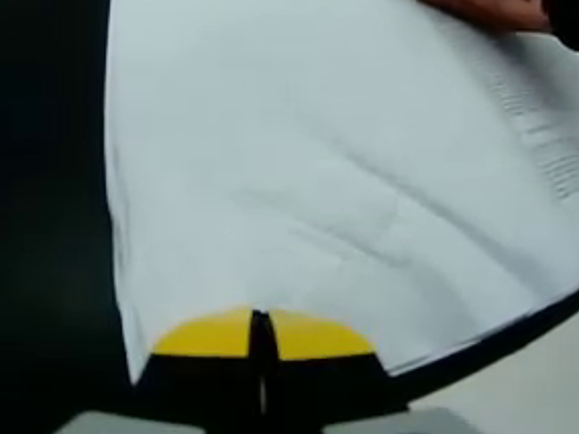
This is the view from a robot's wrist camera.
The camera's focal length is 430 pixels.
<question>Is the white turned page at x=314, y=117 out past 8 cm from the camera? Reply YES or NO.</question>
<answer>YES</answer>
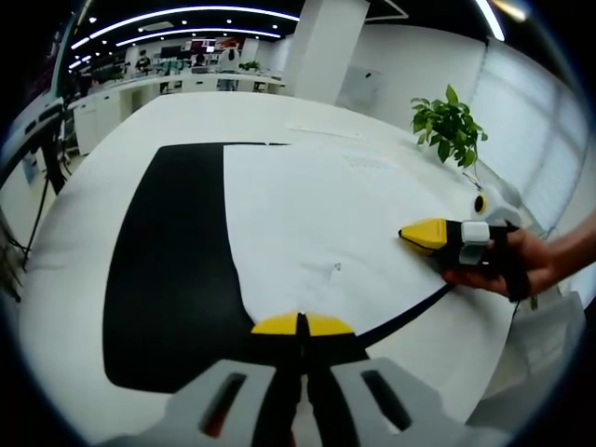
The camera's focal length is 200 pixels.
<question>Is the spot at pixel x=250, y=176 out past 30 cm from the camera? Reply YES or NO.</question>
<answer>NO</answer>
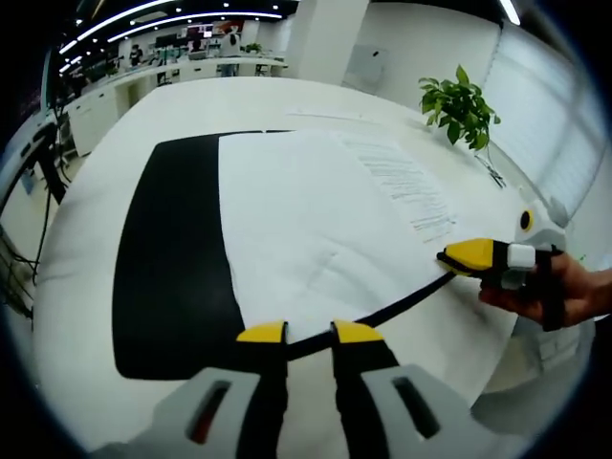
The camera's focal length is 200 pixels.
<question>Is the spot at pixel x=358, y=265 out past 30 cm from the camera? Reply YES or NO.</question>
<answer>NO</answer>
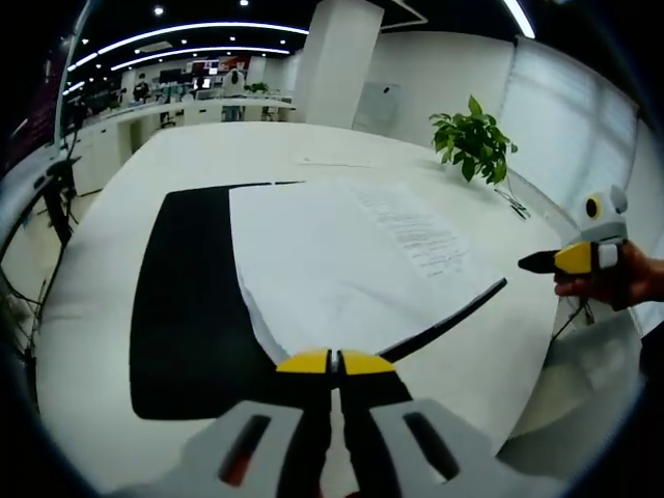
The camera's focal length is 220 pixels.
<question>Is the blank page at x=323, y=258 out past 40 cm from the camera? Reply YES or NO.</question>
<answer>NO</answer>
